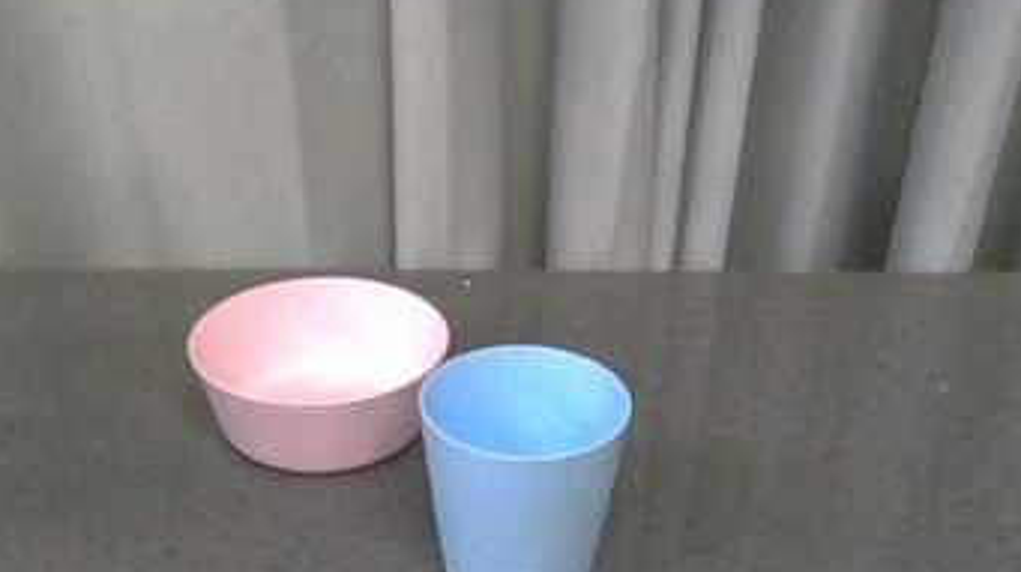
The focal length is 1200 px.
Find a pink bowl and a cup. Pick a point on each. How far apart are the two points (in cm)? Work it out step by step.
Pink bowl: at (312, 363), depth: about 61.0 cm
Cup: at (525, 423), depth: about 47.8 cm
Offset in the image plane: about 10.3 cm
Depth offset = 61.0 - 47.8 = 13.2 cm
Distance = sqrt(offset in the image plane^2 + depth offset^2) = sqrt(10.3^2 + 13.2^2) = 16.7 cm
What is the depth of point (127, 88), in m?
0.679
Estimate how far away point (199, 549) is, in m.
0.497
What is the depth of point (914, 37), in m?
0.668
